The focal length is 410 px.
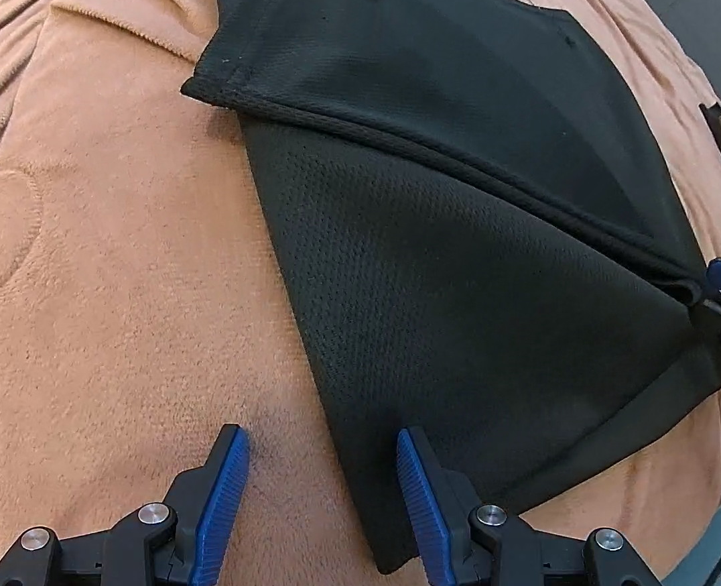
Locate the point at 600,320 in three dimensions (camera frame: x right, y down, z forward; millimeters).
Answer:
(93, 9, 141)

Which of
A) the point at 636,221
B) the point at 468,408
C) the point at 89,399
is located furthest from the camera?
the point at 636,221

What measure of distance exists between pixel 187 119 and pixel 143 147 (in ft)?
0.069

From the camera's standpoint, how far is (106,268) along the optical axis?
0.371 ft

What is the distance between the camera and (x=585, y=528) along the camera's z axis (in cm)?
13.2

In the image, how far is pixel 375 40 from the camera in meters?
0.156

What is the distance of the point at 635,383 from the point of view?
0.479 feet

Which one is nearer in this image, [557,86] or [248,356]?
[248,356]

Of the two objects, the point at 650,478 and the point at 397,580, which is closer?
the point at 397,580

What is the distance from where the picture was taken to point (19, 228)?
0.348 feet

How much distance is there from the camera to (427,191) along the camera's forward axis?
13.1 centimetres

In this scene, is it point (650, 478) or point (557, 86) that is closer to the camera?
point (650, 478)

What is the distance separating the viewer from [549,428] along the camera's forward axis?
13.3 centimetres

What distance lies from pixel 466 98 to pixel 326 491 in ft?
0.530

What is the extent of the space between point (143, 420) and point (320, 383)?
0.054m

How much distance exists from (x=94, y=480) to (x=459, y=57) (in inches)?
8.83

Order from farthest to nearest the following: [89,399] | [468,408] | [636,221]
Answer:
[636,221] > [468,408] > [89,399]

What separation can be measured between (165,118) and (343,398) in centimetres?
12.2

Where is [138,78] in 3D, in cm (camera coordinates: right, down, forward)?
(-9.0, -9.3, 13.8)

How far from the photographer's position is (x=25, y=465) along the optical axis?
0.281 ft

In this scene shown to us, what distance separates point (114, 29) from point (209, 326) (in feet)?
0.525

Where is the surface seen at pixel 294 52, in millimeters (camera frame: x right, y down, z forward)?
(-23, -94, 139)

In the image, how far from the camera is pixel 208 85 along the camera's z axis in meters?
0.122
